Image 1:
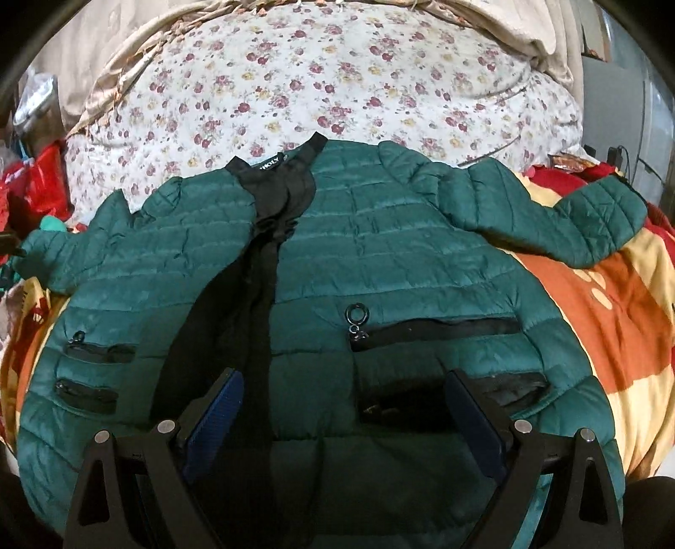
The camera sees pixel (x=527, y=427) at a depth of 6cm.
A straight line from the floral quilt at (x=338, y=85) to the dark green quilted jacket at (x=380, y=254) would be 42cm long.
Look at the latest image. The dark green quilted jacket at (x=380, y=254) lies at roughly 21cm from the camera.
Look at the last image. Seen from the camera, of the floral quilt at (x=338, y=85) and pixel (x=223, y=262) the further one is the floral quilt at (x=338, y=85).
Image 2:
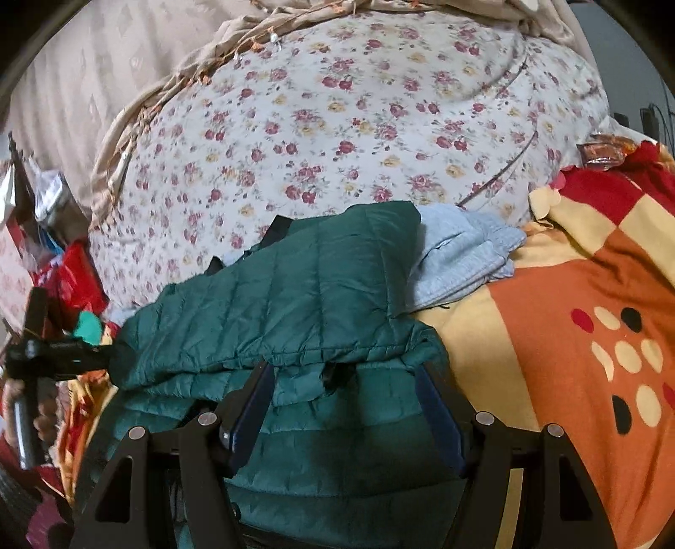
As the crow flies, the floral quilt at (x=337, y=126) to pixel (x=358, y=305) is 36cm.
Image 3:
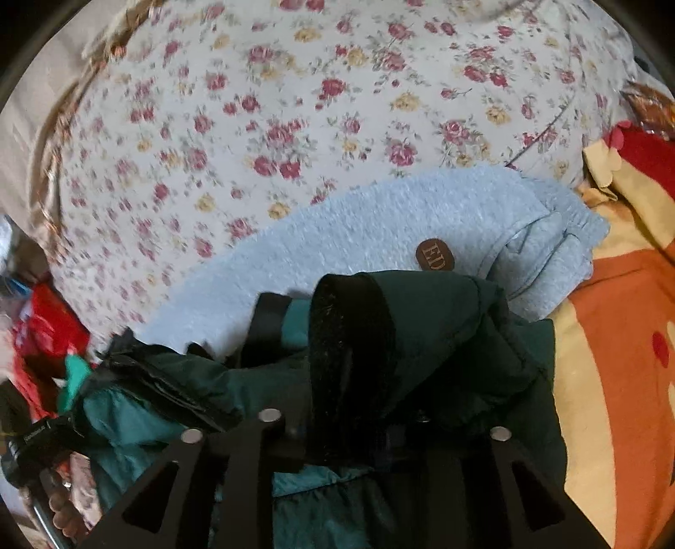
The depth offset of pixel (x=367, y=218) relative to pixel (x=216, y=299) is -5cm.
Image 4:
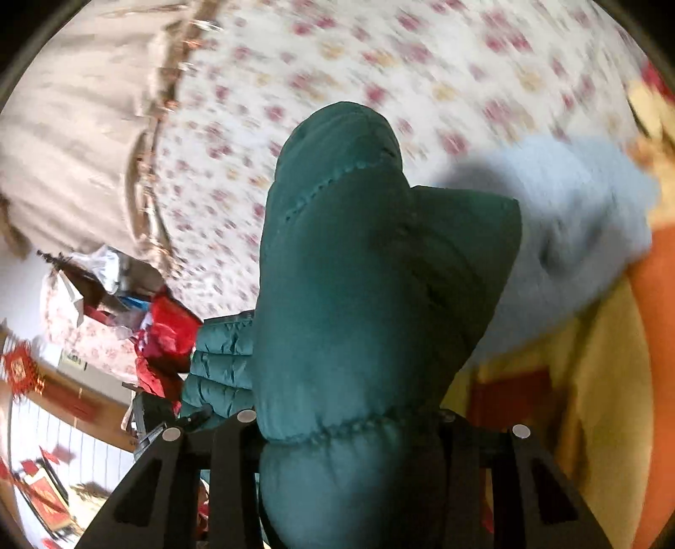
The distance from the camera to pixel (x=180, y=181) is 43cm.
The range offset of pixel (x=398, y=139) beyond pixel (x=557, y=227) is 10cm.
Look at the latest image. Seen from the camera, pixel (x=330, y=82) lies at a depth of 23cm.
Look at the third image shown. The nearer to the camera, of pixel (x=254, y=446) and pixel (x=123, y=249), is pixel (x=254, y=446).
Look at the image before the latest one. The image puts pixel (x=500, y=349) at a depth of 9cm.
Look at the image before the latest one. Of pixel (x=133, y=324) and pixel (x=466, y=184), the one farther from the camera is pixel (x=133, y=324).
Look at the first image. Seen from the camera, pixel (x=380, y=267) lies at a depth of 19cm.
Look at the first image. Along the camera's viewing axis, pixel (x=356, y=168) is 33cm out.
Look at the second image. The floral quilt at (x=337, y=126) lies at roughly 37cm from the camera.
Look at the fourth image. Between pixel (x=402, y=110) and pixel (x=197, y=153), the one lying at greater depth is pixel (x=197, y=153).
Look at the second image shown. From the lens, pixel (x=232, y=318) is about 20cm away.
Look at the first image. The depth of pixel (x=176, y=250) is 24cm.
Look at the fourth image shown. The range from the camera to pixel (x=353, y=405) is 7cm.
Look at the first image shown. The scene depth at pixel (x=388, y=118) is 41cm.
